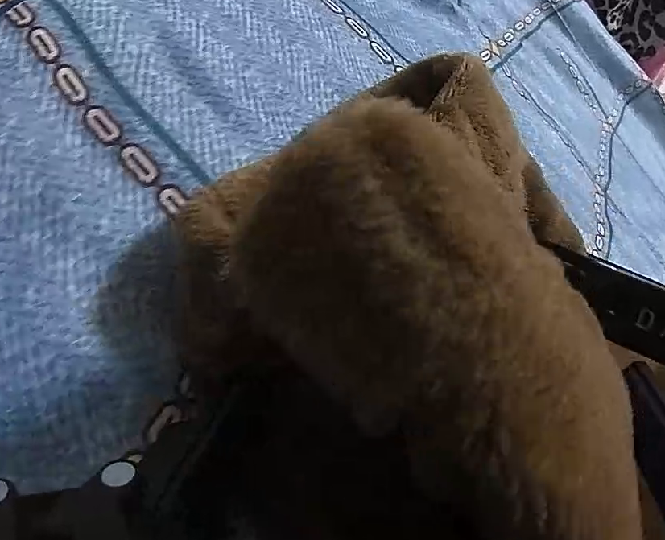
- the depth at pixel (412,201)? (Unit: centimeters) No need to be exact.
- Somewhere near 7 cm.
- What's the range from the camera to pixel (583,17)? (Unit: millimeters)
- 428 mm or so.
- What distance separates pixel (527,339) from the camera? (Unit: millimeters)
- The camera is 68 mm from pixel (527,339).
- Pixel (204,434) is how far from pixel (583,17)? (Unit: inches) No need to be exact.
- My estimate is 21 in.
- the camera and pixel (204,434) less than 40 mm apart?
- No.
